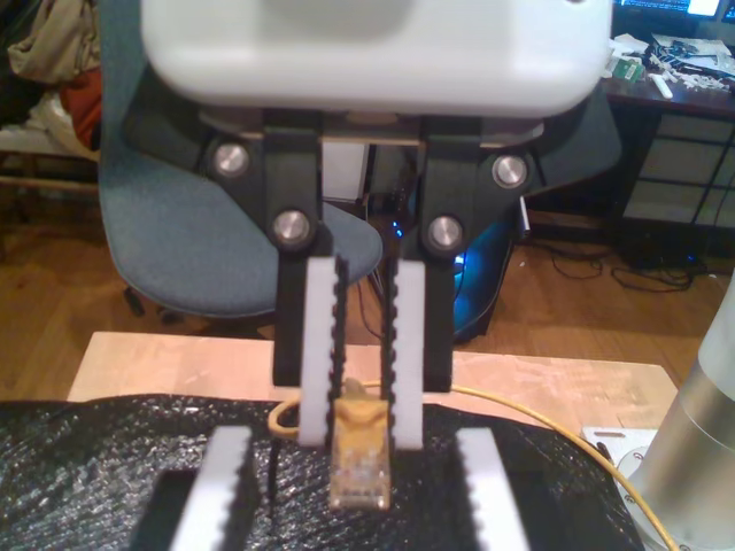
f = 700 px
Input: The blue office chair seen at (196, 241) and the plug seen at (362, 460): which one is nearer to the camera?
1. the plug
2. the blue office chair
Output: 1
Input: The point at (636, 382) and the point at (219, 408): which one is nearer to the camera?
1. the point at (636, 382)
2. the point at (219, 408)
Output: 2
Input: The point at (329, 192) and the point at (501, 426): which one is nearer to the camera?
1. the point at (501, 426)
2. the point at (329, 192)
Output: 1
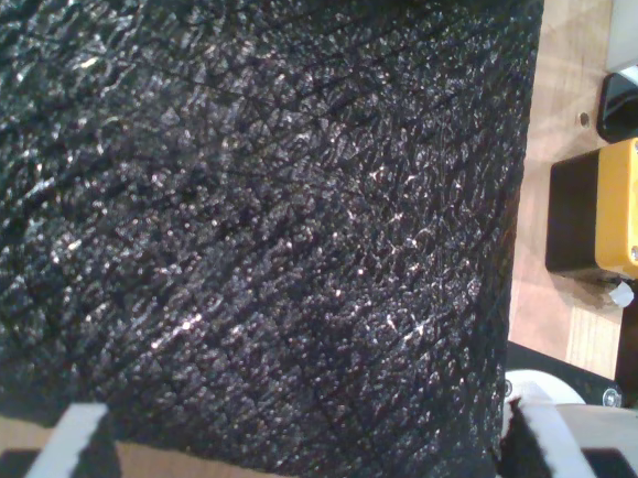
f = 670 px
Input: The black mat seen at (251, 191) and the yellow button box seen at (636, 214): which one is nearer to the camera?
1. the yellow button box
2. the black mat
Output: 2
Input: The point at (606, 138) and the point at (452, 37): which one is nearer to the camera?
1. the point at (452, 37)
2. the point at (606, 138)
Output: 1
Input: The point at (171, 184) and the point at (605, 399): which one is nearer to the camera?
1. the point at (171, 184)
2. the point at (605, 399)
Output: 1
